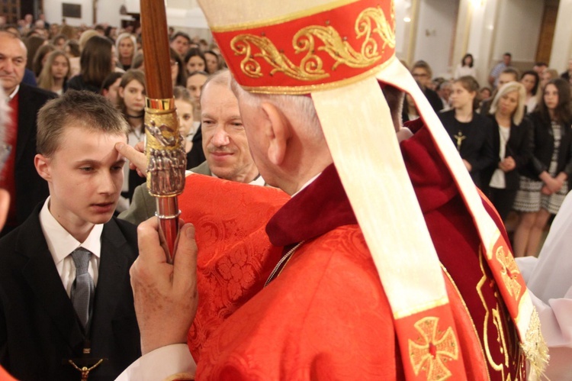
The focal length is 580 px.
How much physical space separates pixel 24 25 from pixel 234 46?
1954 cm

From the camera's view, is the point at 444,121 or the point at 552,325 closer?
the point at 552,325

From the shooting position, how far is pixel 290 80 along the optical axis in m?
1.17

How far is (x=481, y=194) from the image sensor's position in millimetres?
1489

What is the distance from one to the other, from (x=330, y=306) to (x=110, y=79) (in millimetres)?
3934

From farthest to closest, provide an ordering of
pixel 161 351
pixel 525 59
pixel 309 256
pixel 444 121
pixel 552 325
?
pixel 525 59, pixel 444 121, pixel 552 325, pixel 161 351, pixel 309 256

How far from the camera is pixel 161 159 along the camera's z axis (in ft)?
4.13

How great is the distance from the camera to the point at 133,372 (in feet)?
4.66

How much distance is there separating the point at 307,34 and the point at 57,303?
120cm

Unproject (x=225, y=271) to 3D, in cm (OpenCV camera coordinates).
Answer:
(-17, 22, 158)

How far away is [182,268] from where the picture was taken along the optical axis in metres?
1.34

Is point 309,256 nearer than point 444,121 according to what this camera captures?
Yes

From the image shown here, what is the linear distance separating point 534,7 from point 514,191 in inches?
372

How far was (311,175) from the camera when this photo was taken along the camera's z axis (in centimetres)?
126

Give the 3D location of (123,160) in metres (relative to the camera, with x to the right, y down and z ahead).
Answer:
(-0.56, -0.10, 2.01)

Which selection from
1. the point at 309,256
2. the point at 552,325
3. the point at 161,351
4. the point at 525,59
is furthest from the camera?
the point at 525,59

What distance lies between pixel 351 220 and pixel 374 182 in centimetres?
11

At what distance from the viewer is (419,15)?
51.7 ft

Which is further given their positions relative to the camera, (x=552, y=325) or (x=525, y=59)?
(x=525, y=59)

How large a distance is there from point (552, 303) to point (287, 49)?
1.48 meters

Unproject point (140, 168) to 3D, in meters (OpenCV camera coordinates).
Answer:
(-0.43, -0.06, 1.69)

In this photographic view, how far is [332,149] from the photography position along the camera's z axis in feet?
3.70

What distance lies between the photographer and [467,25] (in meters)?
14.2
